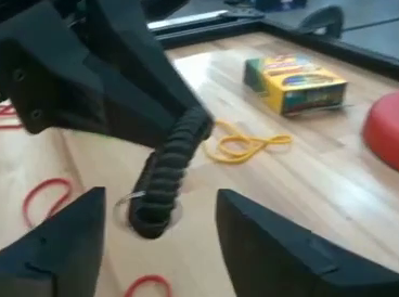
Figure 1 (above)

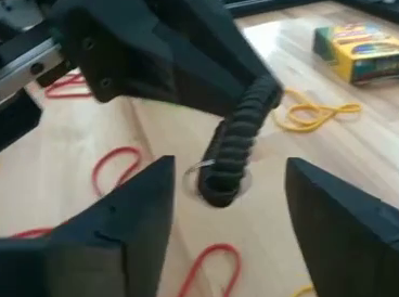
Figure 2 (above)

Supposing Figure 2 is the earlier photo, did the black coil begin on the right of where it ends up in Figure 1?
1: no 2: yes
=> 2
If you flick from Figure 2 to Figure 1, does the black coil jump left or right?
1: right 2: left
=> 2
